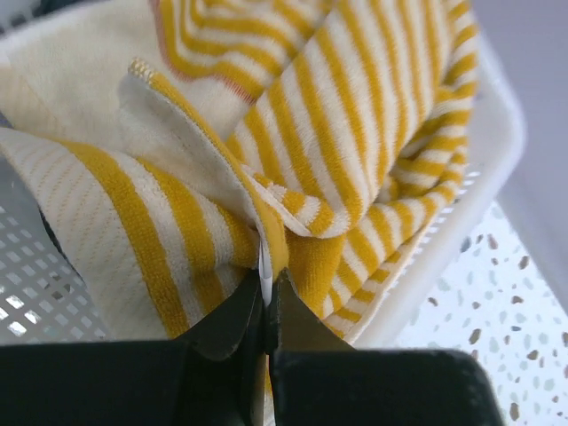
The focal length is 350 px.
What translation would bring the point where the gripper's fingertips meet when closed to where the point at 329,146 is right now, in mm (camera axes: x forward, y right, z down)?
(8, 26, -56)

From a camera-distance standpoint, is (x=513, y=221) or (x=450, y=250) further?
(x=513, y=221)

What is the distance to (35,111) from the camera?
0.164 m

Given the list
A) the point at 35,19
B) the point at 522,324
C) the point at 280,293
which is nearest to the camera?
the point at 280,293

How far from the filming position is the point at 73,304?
0.236 metres

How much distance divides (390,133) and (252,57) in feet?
0.276

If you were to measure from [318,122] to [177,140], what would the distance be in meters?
0.066

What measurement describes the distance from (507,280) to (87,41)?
46.4cm

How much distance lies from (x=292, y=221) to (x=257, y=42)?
111 mm

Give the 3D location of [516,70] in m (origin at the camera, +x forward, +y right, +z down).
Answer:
(0.334, 0.222, -0.142)

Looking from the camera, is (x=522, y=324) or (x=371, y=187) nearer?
(x=371, y=187)

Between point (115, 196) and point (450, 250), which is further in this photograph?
point (450, 250)

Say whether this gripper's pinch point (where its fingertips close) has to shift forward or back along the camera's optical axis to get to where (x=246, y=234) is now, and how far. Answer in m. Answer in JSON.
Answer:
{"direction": "back", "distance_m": 0.022}

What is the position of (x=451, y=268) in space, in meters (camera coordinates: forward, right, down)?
(0.376, 0.177, 0.057)

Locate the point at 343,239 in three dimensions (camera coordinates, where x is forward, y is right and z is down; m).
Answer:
(0.159, 0.024, 0.011)

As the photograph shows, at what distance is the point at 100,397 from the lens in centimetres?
3.0

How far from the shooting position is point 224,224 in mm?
123

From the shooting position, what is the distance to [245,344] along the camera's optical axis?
0.235 feet

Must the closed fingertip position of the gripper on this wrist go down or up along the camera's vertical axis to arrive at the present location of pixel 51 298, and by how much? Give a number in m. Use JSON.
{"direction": "down", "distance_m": 0.032}

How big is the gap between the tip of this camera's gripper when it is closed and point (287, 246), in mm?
14

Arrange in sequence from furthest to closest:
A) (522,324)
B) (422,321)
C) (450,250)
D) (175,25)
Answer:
(522,324) → (422,321) → (450,250) → (175,25)

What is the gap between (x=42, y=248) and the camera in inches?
9.09

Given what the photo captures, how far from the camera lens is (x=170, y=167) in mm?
128

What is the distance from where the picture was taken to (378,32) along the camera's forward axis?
0.169m

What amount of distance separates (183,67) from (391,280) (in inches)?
6.79

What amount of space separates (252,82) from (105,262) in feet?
0.387

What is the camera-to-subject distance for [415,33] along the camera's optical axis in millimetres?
183
